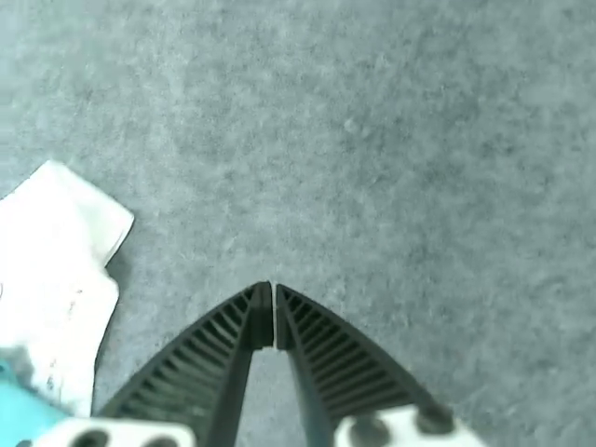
What is the distance between the camera and the spot at (163, 230) (inches)? The camera is 9.8 inches from the spot at (163, 230).
From the camera's point of view, is the spot at (273, 221) more than 7 inches away? Return a boolean. True
What's the depth to the spot at (484, 108) (inches)? Looks like 9.8 inches.
Along the viewing direction, how far away is the spot at (526, 139) (inches)? 9.8 inches, roughly.
How far is the spot at (582, 344) from where the picture was taken (inches)? Depth: 10.1 inches.
